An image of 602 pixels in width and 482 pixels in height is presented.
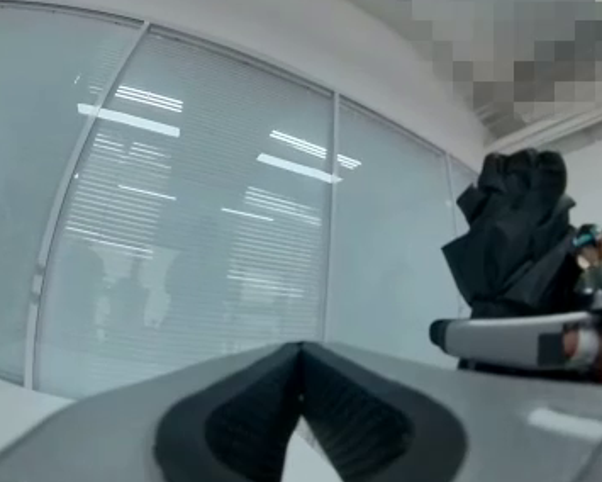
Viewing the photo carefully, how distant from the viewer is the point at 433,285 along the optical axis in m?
1.729

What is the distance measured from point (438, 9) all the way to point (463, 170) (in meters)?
1.673

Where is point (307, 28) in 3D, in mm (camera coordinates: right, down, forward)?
(79, -1658, 1618)

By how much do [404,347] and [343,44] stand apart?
7.610ft

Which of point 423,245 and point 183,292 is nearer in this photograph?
point 183,292

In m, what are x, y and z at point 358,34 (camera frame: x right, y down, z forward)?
(0.565, -1.884, 1.917)

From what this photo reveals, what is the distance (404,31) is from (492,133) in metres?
1.882

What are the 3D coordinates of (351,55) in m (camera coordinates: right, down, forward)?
(0.447, -1.531, 1.801)

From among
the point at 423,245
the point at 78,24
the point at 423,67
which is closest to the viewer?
the point at 78,24

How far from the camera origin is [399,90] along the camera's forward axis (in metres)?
2.011

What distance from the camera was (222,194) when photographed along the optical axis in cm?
112.2

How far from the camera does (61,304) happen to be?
72.8cm

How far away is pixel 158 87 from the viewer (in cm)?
103.0

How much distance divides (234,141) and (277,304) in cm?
82.2

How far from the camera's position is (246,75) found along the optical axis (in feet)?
4.242

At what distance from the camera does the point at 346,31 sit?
72.87 inches

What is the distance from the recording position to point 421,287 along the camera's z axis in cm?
166.9

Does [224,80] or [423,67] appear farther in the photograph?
[423,67]

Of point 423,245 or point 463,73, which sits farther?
point 463,73

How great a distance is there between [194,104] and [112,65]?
1.589ft

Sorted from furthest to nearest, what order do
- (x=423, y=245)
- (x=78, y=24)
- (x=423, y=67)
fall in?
1. (x=423, y=67)
2. (x=423, y=245)
3. (x=78, y=24)

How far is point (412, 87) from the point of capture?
2150mm

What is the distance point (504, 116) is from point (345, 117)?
2.936m
